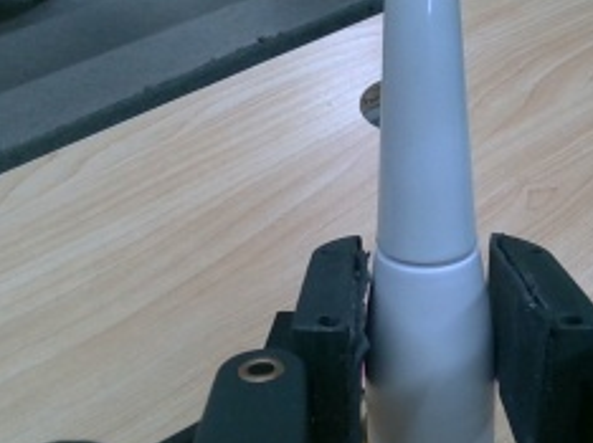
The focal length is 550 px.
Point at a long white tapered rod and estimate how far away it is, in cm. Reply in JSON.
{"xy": [432, 353], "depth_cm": 9.1}
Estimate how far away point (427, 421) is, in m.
0.096
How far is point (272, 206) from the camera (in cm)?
27.8
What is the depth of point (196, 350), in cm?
23.2
